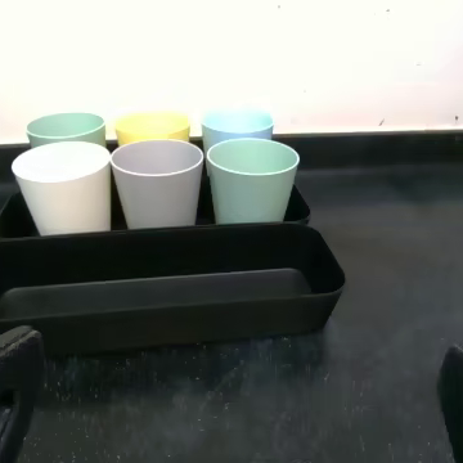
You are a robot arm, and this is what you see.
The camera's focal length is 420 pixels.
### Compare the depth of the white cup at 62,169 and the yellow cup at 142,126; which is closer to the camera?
The white cup

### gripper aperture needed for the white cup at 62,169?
6.4 centimetres

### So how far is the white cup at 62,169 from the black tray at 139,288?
11.2 centimetres

